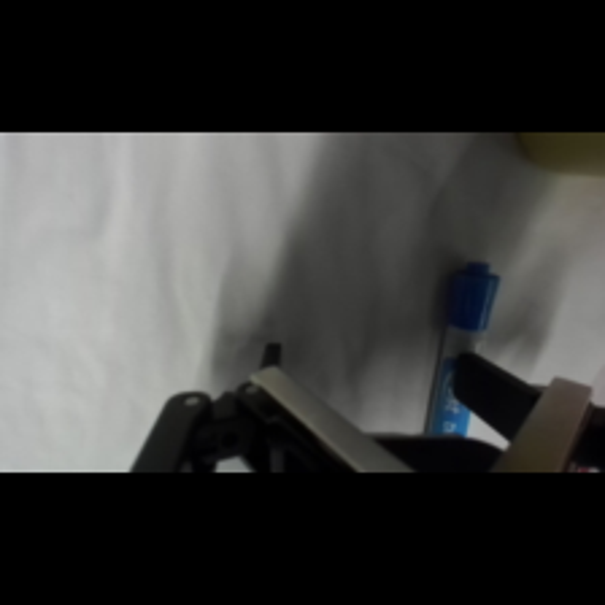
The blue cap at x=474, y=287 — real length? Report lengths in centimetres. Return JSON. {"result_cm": 3.0}
